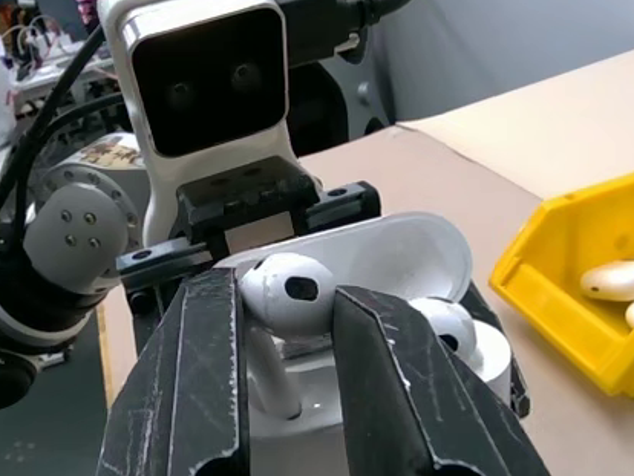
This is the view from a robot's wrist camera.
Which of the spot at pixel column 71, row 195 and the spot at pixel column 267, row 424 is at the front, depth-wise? When the spot at pixel column 71, row 195 and the spot at pixel column 267, row 424 are compared by distance to the camera, the closer is the spot at pixel column 267, row 424.
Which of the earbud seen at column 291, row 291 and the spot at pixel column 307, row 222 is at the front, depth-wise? When the earbud seen at column 291, row 291 and the spot at pixel column 307, row 222 are compared by distance to the camera, the closer is the earbud seen at column 291, row 291.
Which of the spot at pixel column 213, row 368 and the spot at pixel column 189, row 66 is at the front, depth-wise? When the spot at pixel column 213, row 368 and the spot at pixel column 189, row 66 are compared by distance to the camera, the closer is the spot at pixel column 213, row 368.
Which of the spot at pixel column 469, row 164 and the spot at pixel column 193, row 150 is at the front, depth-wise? When the spot at pixel column 469, row 164 and the spot at pixel column 193, row 150 are compared by distance to the camera, the closer is the spot at pixel column 193, row 150.
